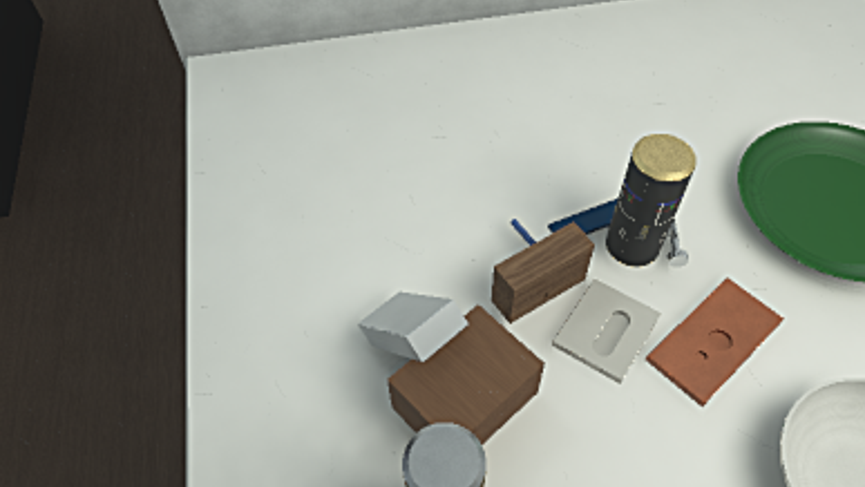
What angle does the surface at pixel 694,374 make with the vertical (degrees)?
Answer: 89 deg
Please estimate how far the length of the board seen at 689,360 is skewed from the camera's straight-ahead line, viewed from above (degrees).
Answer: 50 deg
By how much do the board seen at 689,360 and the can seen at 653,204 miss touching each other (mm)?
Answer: 60 millimetres
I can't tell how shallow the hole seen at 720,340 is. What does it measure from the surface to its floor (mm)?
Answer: 4 millimetres
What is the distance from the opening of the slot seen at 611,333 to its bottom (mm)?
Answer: 6 millimetres
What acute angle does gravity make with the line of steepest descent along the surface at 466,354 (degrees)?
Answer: 90 deg
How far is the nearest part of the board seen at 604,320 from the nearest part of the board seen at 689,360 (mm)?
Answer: 7 millimetres
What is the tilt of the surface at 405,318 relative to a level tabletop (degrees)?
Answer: 45 deg
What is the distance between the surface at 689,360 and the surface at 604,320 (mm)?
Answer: 81 millimetres
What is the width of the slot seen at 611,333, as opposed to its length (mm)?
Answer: 19 millimetres
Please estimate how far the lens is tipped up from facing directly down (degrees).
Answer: 36 deg
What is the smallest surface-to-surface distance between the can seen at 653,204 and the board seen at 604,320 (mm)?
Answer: 32 millimetres
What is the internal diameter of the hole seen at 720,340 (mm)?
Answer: 21 millimetres
